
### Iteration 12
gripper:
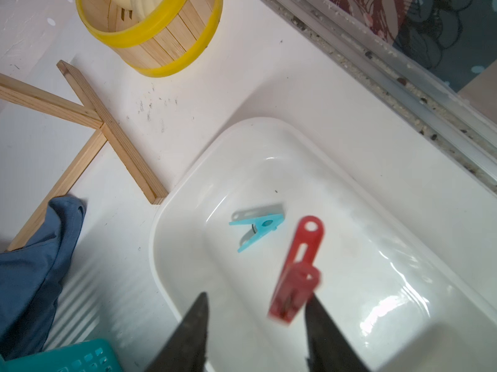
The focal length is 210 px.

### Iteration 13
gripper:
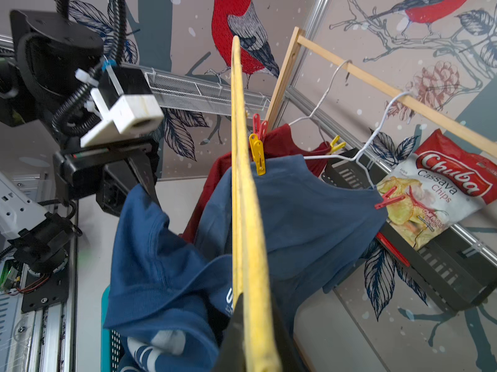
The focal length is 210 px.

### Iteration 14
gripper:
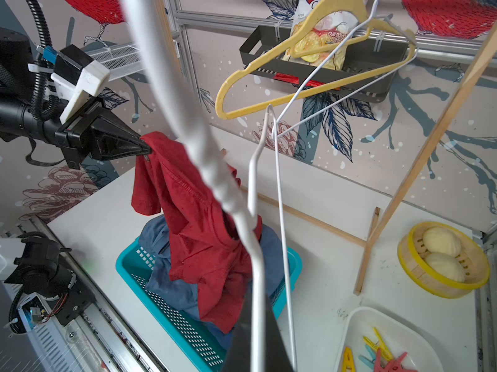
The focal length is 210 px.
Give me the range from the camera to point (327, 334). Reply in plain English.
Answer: The distance from the camera to point (327, 334) is 45.2 cm.
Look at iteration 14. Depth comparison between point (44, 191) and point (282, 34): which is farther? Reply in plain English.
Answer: Between point (44, 191) and point (282, 34), the one lying at greater depth is point (44, 191).
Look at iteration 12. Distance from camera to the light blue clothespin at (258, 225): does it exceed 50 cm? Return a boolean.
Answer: False
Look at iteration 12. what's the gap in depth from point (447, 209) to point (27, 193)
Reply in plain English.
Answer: The difference in camera distance, point (27, 193) minus point (447, 209), is 17.6 cm.
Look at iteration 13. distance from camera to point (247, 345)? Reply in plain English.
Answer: Along the camera's viewing axis, point (247, 345) is 6.2 cm out.
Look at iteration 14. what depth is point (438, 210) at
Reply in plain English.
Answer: The camera is separated from point (438, 210) by 66.9 cm.
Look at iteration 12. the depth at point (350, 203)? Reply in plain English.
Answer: The camera's distance to point (350, 203) comes out to 17.9 cm.
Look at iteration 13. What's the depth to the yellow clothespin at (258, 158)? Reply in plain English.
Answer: The distance from the camera to the yellow clothespin at (258, 158) is 30.5 cm.
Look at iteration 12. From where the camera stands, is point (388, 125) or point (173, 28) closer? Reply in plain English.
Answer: Between point (388, 125) and point (173, 28), the one more in the foreground is point (388, 125).
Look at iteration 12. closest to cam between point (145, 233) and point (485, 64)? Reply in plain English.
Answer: Between point (145, 233) and point (485, 64), the one that comes first in depth is point (485, 64).
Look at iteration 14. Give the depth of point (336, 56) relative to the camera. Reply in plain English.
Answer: From the lens, point (336, 56) is about 48.6 cm away.
